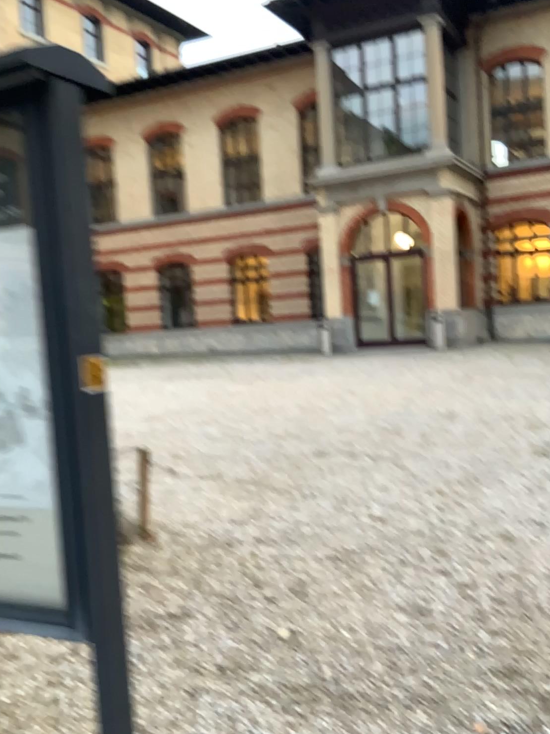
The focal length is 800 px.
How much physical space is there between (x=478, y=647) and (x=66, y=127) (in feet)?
9.02

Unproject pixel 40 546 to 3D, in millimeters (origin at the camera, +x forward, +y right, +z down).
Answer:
(1687, -497, 380)

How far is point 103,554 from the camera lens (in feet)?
5.24

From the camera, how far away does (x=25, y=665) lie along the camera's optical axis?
3377 millimetres

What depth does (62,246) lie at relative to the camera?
157 centimetres

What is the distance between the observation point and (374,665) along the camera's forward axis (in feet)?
10.6

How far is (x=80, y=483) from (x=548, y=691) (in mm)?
2207

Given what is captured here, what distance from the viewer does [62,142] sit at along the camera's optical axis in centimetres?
158

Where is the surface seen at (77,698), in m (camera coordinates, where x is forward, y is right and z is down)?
(3.06, -0.76, 1.28)

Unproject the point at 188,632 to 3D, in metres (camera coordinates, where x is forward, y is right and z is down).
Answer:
(3.61, -0.39, 1.20)

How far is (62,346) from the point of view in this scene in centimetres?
160

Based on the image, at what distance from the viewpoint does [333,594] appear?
399 centimetres

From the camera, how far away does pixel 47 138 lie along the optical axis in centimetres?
156

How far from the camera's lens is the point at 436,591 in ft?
13.1
